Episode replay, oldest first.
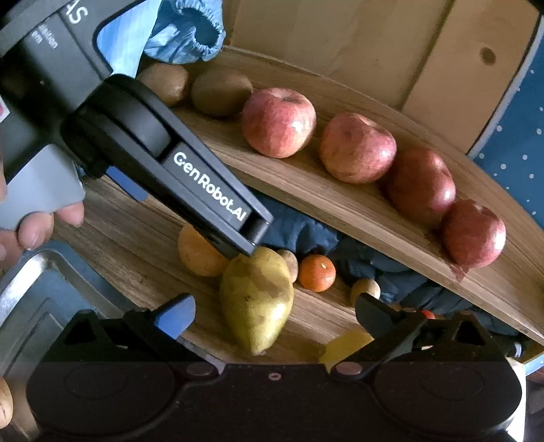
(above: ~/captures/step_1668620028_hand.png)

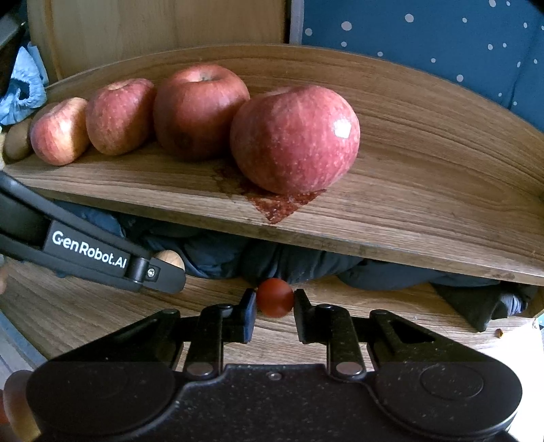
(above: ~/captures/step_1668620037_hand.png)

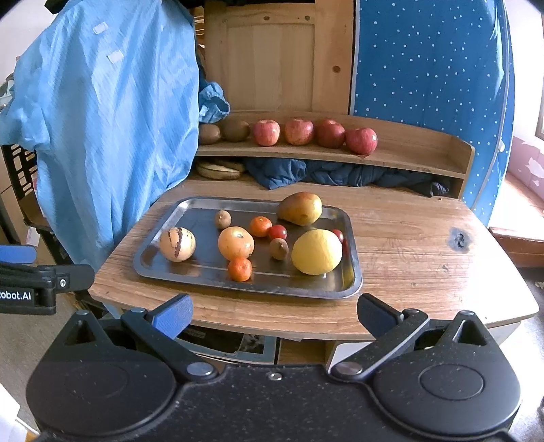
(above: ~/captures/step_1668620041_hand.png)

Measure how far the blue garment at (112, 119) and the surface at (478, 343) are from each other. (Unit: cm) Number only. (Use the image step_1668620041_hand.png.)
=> 48.1
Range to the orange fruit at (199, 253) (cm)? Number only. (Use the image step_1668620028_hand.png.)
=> 18.0
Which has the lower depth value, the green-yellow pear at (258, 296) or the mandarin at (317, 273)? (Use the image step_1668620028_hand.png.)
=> green-yellow pear
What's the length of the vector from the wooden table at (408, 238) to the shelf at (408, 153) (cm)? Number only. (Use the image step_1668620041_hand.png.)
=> 28.4
